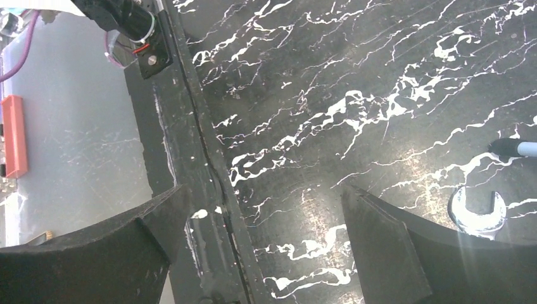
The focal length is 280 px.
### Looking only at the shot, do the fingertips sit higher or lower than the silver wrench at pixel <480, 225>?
higher

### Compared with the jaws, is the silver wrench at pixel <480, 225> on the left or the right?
right

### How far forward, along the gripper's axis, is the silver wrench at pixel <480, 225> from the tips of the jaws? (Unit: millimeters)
37

